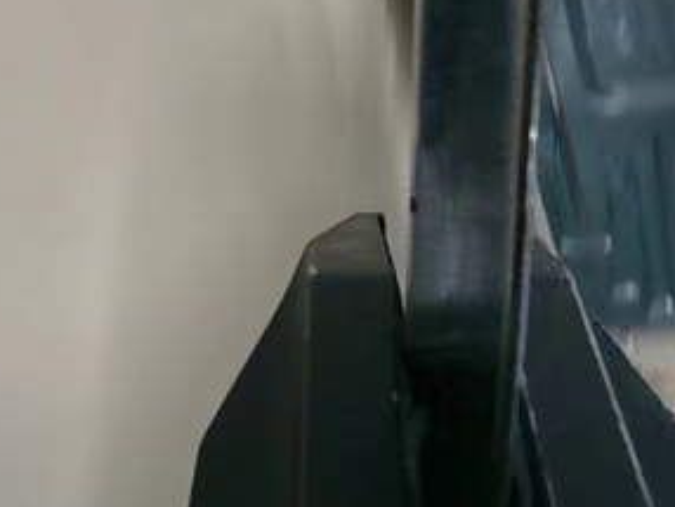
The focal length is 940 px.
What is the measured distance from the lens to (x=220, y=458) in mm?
68

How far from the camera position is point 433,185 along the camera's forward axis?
65mm

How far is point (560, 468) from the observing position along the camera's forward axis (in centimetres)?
6.4

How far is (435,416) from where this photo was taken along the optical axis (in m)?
0.07

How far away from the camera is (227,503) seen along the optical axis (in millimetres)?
65

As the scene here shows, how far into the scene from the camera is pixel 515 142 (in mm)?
61

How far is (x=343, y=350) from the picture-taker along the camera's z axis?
7.1cm

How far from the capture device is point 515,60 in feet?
0.20
